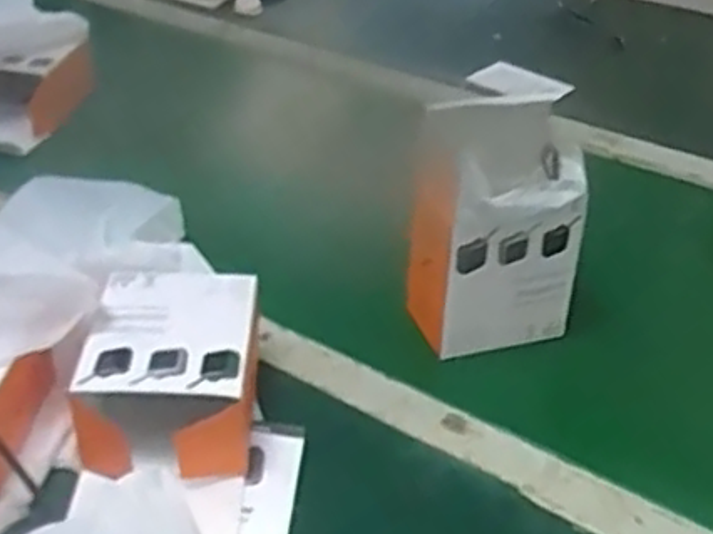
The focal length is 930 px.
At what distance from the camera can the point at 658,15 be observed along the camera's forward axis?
1.113 m

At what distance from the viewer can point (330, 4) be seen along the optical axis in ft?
3.894

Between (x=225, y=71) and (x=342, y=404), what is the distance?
0.644m

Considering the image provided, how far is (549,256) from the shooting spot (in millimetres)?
625

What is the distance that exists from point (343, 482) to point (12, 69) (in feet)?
1.751

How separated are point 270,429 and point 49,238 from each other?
197 millimetres

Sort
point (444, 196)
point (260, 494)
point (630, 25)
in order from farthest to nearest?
1. point (630, 25)
2. point (444, 196)
3. point (260, 494)

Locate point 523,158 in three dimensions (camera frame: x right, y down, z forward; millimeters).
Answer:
(112, -75, 632)

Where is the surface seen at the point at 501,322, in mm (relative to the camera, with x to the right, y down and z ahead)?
(97, 36, 645)

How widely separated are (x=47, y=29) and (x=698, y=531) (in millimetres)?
692

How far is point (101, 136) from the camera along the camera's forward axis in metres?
1.201

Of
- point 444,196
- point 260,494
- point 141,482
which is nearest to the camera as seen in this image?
point 141,482

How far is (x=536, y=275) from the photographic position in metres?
0.629

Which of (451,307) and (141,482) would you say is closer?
(141,482)

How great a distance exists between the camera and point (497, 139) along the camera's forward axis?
62.2 centimetres

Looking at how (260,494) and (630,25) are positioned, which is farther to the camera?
(630,25)

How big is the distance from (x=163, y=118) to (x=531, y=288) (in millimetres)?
679

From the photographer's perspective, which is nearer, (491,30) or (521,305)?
(521,305)

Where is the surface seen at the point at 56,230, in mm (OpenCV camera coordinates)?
(-211, -26, 641)

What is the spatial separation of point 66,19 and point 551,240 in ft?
1.755

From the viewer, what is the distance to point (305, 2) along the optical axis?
46.03 inches

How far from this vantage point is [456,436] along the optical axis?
1.920 feet

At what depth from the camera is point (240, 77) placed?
3.695 ft
